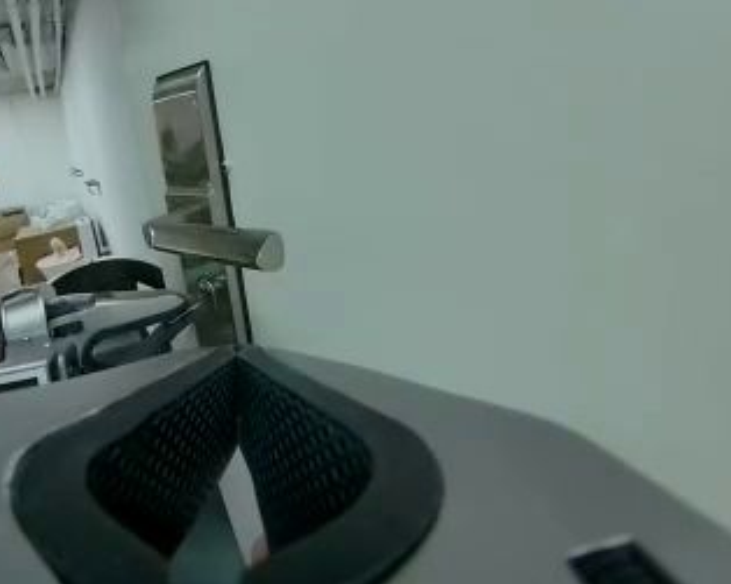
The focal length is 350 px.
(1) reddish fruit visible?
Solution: No
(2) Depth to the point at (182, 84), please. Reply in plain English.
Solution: Maybe 20.8 cm.
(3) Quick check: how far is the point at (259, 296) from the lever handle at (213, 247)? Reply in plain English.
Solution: About 9.6 cm apart.
